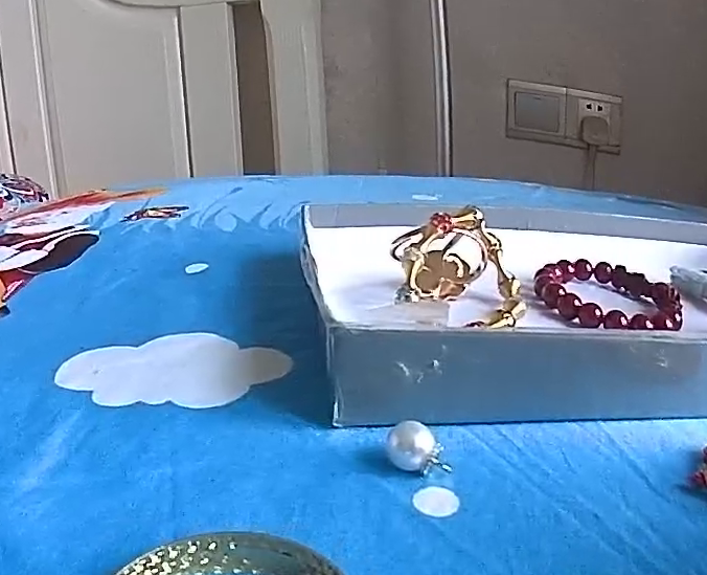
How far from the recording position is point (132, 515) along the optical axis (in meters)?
0.153

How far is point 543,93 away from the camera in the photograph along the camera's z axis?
0.910 metres

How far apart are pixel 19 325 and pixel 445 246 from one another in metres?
0.209

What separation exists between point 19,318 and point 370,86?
2.463 feet

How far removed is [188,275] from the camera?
1.098 feet

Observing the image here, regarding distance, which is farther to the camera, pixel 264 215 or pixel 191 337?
pixel 264 215

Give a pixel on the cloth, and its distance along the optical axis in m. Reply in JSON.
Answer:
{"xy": [334, 488], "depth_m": 0.168}

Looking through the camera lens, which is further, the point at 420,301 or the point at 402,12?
the point at 402,12

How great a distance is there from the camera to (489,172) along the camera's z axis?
3.138 ft

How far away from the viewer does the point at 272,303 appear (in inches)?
11.71

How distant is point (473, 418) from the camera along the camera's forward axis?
0.656 ft

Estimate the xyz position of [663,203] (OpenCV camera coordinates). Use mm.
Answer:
(327, -104, 625)

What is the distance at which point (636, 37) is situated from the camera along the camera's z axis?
85.9 centimetres

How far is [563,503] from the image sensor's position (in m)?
0.165

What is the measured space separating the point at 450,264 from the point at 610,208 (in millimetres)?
321

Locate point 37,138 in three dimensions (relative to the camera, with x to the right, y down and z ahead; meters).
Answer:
(-0.506, -0.273, 0.974)

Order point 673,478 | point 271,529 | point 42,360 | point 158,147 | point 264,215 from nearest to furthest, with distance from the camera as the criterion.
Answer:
point 271,529, point 673,478, point 42,360, point 264,215, point 158,147

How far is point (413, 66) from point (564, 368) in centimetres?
80.8
